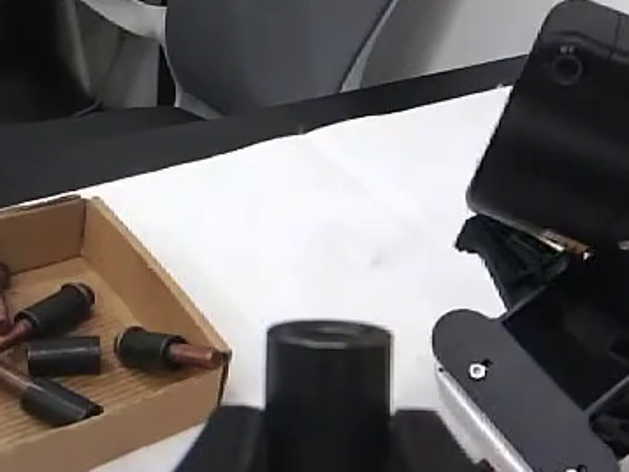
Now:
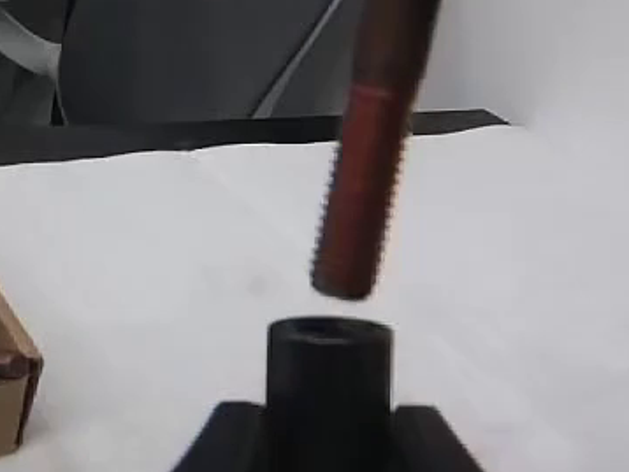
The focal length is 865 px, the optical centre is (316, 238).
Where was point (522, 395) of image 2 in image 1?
hidden
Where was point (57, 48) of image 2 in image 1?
[161, 13]
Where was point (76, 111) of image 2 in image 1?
[187, 76]
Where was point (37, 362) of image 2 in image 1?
[228, 354]
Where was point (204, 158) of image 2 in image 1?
[317, 138]
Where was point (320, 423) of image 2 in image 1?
moved
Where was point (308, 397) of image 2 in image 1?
moved
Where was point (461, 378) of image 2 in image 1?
hidden
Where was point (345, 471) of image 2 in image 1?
moved
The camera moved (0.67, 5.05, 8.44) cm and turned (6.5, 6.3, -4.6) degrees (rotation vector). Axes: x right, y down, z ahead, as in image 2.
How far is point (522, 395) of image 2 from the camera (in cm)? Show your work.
In image 1: hidden, so can't triangulate
Depth by eye: about 43.1 cm
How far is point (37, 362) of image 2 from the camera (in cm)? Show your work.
In image 1: (228, 354)
Lens distortion: small
With the camera's turn undone = (228, 354) rotated by (-6.5, -6.3, 4.6) degrees = (114, 447)
Disparity in y = 447 - 362 = 85 px
Pixels from centre = 447 - 238 = 209 px
Depth = (focal length * move down - pixels from centre * move ahead) / disparity = (865 * 5.05 - 209 * 8.44) / 85 = (4368.25 - 1763.96) / 85 = 2604.29 / 85 = 30.6 cm
